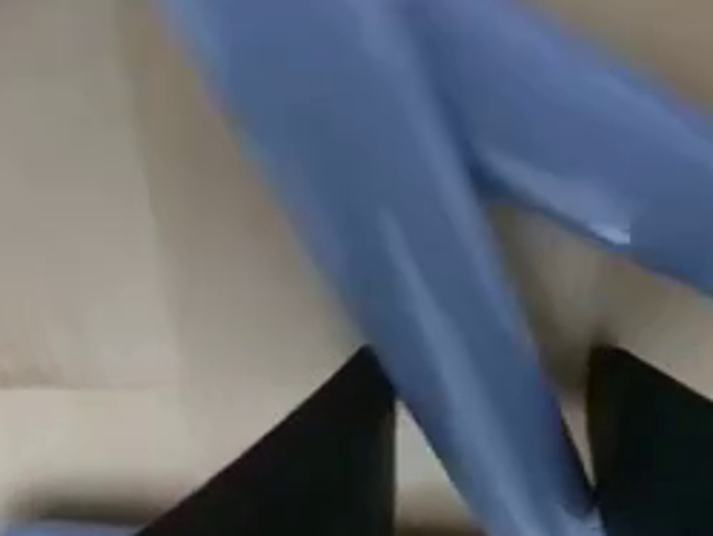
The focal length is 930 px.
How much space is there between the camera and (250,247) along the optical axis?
9.3 centimetres

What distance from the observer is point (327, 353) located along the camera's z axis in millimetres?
100

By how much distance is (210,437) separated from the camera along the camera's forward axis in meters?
0.107

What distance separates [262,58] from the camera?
73 millimetres

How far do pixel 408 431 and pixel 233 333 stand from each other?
2.2 cm

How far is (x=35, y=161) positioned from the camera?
8.9 centimetres

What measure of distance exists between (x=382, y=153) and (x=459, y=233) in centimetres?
1.0

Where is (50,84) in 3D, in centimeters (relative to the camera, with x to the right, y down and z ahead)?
(-2.7, -1.6, 8.4)

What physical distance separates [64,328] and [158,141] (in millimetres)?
25

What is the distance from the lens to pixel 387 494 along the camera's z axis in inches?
3.67

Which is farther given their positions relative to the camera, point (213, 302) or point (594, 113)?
point (213, 302)

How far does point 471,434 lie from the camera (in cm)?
9.0

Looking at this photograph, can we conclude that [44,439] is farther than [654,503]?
Yes

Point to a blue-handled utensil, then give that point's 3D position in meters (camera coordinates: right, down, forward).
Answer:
(419,276), at (0.006, 0.001, 0.082)

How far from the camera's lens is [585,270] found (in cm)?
9.0

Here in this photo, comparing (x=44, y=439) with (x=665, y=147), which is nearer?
(x=665, y=147)

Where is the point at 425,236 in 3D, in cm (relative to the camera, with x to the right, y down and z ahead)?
(0.6, -0.3, 8.0)
